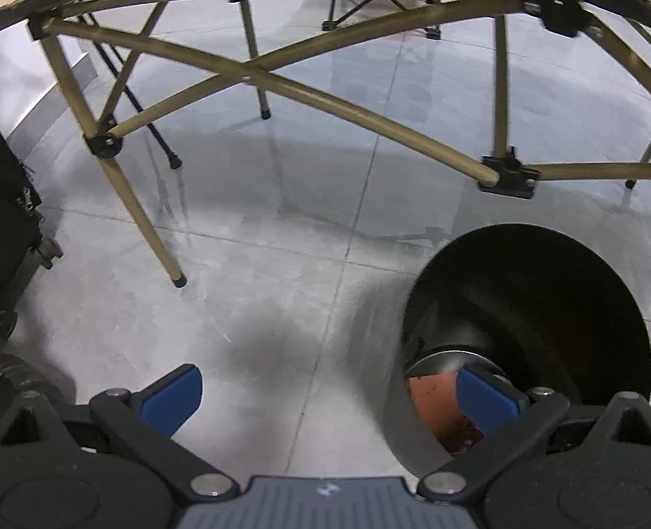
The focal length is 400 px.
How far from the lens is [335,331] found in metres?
0.567

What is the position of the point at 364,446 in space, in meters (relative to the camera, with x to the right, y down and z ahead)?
(0.050, 0.235, 0.478)

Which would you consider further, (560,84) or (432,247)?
(560,84)

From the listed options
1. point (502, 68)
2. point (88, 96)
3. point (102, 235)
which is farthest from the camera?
point (88, 96)

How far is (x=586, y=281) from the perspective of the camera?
0.305 meters

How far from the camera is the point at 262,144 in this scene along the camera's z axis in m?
0.785

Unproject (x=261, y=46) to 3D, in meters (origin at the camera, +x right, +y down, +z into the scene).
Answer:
(-0.185, -0.628, 1.021)

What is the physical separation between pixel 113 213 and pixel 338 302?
1.621ft

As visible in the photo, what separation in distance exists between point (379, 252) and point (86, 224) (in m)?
0.587

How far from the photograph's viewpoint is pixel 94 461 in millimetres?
58

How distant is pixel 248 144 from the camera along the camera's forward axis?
2.593 ft

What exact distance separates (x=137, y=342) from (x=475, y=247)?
0.513m

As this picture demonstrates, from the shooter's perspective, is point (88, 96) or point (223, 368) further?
point (88, 96)

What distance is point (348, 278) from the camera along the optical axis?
61.1cm

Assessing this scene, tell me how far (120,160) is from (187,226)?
0.993ft

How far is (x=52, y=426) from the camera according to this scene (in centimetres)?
6.7

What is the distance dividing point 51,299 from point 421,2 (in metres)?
1.405

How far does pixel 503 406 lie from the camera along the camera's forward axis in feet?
0.324

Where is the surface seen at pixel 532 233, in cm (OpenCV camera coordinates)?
(17.8, -2.7, 31.2)

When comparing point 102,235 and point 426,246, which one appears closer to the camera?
point 426,246

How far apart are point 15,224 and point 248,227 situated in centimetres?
43.7

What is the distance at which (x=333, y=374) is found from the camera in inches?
20.99

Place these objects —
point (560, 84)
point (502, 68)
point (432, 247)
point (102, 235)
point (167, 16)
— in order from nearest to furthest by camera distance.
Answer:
point (502, 68)
point (432, 247)
point (102, 235)
point (560, 84)
point (167, 16)
